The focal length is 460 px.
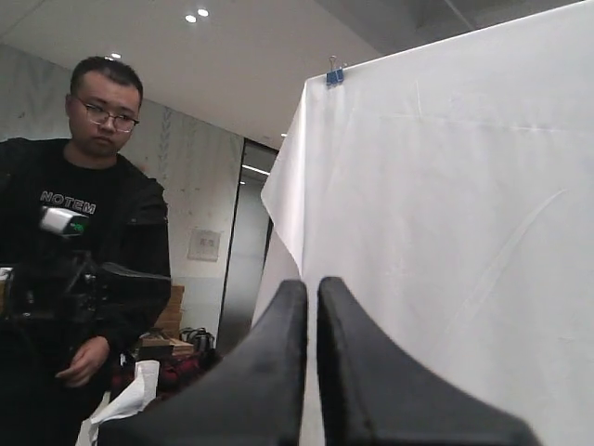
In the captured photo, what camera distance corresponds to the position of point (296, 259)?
1.12 metres

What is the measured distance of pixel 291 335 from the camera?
0.09m

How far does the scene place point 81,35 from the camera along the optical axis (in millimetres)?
4105

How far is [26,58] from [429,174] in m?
4.96

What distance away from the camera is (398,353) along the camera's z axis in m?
0.08

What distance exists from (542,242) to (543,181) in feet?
0.34

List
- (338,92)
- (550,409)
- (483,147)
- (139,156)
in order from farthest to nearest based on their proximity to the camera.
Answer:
(139,156), (338,92), (483,147), (550,409)

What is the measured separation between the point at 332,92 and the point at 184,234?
4.76m

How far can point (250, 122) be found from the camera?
18.101 ft

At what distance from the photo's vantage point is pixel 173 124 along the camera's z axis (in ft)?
18.64

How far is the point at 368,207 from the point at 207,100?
4402 mm

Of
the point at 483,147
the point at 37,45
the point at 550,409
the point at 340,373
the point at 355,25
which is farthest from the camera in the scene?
the point at 37,45

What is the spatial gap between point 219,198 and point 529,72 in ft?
17.41

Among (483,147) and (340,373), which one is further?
(483,147)

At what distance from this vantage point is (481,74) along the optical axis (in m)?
0.90

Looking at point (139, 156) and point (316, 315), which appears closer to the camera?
point (316, 315)

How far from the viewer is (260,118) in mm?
5336

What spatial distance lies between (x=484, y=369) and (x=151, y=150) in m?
5.23

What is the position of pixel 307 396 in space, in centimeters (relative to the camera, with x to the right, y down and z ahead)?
(2.5, 41.1, 99.0)

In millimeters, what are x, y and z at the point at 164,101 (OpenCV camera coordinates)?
(-1514, -1189, 5292)

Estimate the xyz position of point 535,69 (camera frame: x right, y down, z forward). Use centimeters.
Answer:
(42.8, -24.2, 82.6)

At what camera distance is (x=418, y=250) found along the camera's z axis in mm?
898

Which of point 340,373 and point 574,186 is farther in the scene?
point 574,186
